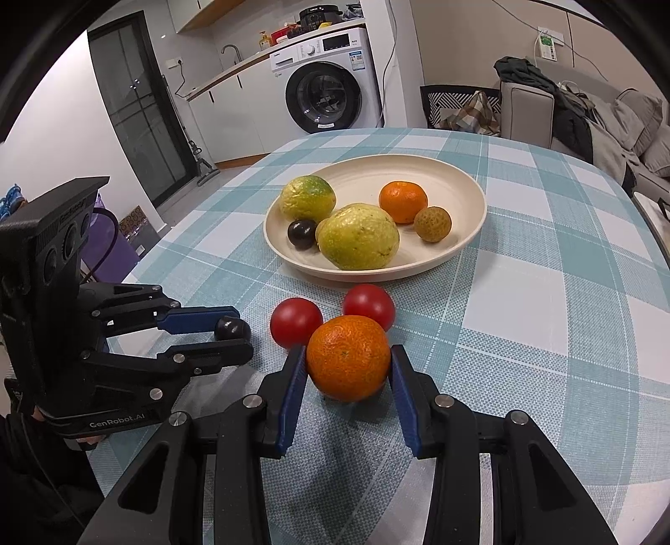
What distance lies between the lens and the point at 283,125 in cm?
146.1

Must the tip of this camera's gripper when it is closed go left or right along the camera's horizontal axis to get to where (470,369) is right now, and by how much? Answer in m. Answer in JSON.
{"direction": "right", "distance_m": 0.067}

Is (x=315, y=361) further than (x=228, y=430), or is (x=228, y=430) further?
(x=315, y=361)

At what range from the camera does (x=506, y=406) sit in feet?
0.351

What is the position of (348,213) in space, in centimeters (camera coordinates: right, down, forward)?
(0.1, -4.8, 15.5)

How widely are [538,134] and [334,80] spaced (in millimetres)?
1133

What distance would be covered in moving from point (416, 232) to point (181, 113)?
2597mm

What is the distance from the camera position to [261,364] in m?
0.156

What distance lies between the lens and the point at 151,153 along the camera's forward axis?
1.527 metres

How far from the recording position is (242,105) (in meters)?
1.430

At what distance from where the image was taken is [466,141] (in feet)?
1.151

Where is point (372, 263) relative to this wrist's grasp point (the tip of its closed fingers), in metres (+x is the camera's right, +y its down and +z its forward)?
(0.015, -0.054, 0.030)

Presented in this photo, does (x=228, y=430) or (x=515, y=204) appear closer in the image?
(x=228, y=430)

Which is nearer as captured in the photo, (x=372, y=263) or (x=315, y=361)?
(x=315, y=361)

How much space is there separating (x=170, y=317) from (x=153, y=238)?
5.023 ft

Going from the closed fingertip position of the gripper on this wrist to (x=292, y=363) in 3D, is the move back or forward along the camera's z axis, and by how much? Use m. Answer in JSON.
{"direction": "back", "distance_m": 0.027}

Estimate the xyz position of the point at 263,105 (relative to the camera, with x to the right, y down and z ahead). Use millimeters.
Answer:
(-583, -1290, 1375)

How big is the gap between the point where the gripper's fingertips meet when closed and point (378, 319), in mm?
27

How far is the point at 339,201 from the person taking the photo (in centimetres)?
26.0

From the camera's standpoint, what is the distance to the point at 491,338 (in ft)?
0.444

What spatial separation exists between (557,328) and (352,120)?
1392 mm

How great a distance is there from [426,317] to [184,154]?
2.608m

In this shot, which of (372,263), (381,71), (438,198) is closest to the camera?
(372,263)

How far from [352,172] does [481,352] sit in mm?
242

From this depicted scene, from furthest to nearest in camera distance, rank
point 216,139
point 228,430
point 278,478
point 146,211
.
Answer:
point 216,139 > point 146,211 > point 278,478 > point 228,430

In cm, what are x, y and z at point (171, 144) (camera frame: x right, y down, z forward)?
(-160.5, -133.8, 164.8)

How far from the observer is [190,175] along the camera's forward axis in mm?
1955
